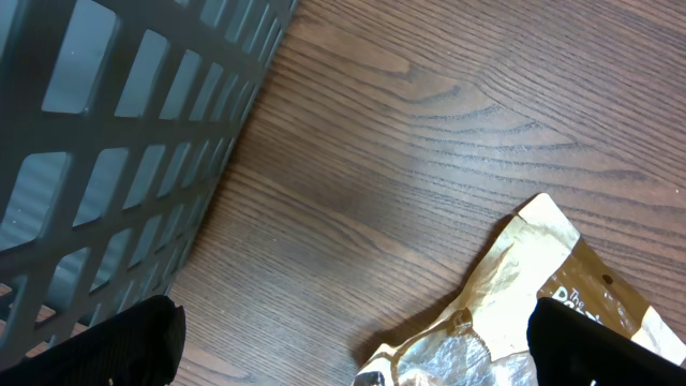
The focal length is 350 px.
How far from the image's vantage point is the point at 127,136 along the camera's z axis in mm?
106

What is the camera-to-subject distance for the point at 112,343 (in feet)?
0.23

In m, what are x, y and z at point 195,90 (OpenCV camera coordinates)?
(-0.058, -0.041, 0.136)

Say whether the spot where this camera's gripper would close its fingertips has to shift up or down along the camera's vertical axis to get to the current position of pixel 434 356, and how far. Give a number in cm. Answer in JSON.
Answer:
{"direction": "down", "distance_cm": 8.3}

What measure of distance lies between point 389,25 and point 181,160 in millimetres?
177

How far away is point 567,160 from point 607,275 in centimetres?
8.9

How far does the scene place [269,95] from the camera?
0.26m

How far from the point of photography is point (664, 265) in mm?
257

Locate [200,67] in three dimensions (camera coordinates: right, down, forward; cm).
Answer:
(-5.4, -4.8, 13.0)

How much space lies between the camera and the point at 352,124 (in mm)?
262

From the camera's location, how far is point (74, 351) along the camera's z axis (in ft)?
0.21

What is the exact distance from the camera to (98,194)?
106 millimetres

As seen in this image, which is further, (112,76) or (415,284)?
(415,284)

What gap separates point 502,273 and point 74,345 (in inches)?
9.41

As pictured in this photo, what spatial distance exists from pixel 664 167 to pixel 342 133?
233 millimetres

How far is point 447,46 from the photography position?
0.25m

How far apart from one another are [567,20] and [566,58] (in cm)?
2.5

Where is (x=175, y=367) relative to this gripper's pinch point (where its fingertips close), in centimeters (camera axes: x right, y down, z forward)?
(-4.5, 1.4, -0.1)

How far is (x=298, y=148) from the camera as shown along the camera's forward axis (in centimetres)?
26.7

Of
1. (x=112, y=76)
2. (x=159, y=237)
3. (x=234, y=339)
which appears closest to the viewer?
(x=112, y=76)

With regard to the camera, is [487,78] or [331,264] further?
[331,264]

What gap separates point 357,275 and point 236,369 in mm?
138

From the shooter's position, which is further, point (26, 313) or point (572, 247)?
point (572, 247)

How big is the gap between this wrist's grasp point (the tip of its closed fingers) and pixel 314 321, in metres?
0.21

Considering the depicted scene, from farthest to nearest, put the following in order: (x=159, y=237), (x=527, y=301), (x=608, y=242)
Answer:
1. (x=608, y=242)
2. (x=527, y=301)
3. (x=159, y=237)

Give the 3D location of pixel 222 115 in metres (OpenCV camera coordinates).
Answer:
(-0.063, -0.041, 0.180)

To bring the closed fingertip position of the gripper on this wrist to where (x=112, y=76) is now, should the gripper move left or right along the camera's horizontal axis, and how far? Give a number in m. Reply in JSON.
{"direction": "left", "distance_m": 0.059}
